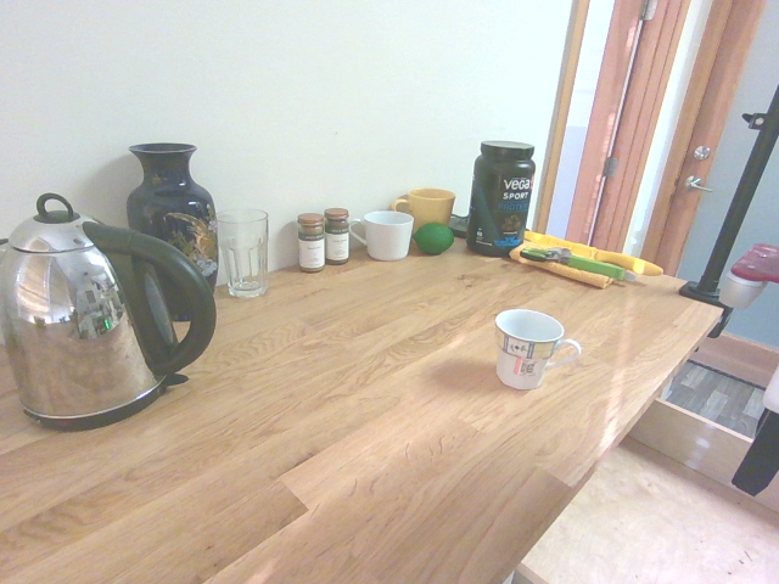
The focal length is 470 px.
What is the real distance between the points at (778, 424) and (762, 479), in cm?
5.9
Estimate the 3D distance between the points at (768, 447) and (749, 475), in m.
0.036
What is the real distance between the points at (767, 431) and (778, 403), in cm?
6.3
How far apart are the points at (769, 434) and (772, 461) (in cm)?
2.5
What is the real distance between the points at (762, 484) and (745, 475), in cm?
1.2
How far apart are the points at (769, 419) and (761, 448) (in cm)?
3.0
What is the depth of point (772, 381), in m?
0.309
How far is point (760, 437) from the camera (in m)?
0.358
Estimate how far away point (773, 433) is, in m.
0.350
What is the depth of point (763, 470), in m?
0.367
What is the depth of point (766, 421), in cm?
35.0
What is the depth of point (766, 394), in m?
0.313
